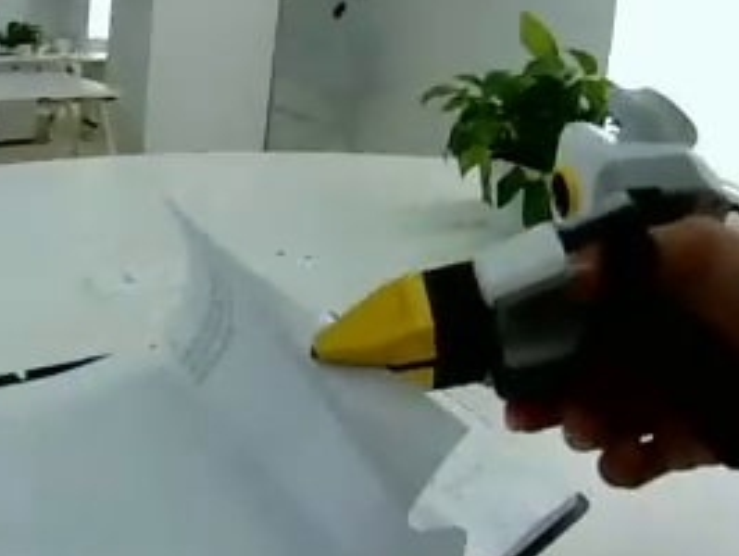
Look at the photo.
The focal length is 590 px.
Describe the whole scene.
A hand reaches in from the right, holding a grey and black tool with a yellow tapered tip over folded white paper on a white table. A leafy green plant is behind the tool. The room is bright, with pale walls and another table in the far left background.
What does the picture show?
A hand holds a tool with a yellow tapered tip, possibly a glue gun, against white paper on a white table.
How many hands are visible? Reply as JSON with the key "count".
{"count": 1}
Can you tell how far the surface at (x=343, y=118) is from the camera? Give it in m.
3.49 m
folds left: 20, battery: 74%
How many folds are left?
20 folds
